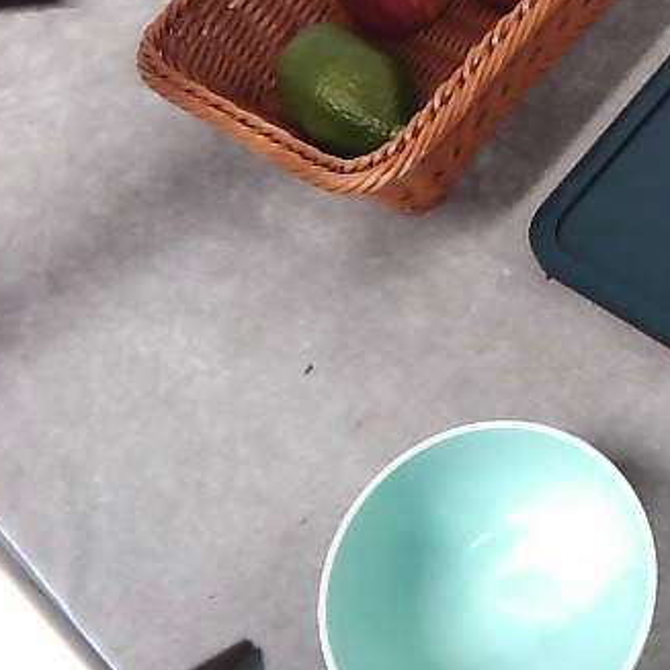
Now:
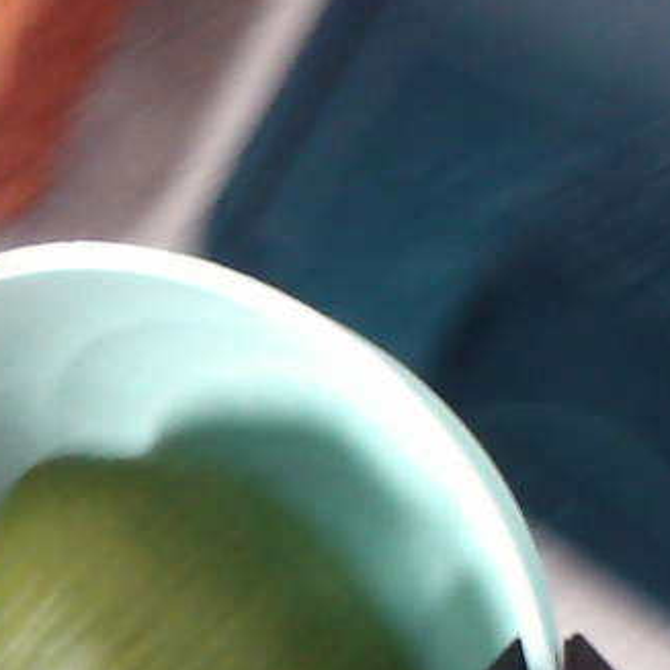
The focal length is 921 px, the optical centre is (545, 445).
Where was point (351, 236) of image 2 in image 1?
[636, 215]
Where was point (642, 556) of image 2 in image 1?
out of view
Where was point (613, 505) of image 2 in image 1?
out of view
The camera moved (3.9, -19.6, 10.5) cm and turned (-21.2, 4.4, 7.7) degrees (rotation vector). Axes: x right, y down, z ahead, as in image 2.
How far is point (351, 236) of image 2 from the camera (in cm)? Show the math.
In image 1: (636, 215)
Lens distortion: small
Corrected for the turn = (636, 215) rotated by (21.2, -4.4, -7.7) degrees = (511, -210)
Shift in y = -210 − 236 = -446 px
Pixels from centre = -210 − 445 = -655 px
Depth = (focal length × move down − pixels from centre × move ahead) ÷ shift = (921 × (-19.6) − (-655) × 10.5) ÷ (-446) = (-18051.6 − (-6877.5)) ÷ (-446) = -11174.1 ÷ (-446) = 25.1 cm
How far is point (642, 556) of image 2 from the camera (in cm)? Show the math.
In image 1: out of view, so can't triangulate
Depth by eye ≈ 23.1 cm
